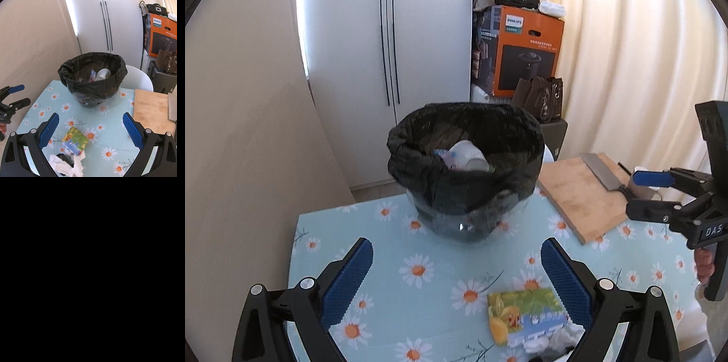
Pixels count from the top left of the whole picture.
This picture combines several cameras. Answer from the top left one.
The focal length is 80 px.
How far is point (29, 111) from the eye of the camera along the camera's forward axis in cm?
44.2

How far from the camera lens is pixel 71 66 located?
357 millimetres

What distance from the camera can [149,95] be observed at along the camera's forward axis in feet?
1.095

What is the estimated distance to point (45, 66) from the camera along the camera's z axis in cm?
58.5

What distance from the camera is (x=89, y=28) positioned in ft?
3.330

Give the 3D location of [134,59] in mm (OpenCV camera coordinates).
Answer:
(712, -446, 1094)

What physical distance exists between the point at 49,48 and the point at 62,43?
7.25 inches

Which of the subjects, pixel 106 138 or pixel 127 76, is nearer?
pixel 106 138

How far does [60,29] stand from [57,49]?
0.235m

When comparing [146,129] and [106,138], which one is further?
[106,138]

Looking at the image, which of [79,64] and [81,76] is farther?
[81,76]

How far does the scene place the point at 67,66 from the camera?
1.084 ft

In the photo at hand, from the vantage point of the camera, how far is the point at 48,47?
0.575m

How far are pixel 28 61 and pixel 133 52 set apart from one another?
50.02 inches

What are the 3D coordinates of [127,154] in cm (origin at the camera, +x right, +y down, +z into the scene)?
(13.7, 23.1, 20.2)

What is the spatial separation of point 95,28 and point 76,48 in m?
0.412

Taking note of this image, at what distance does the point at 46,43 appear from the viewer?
548 mm
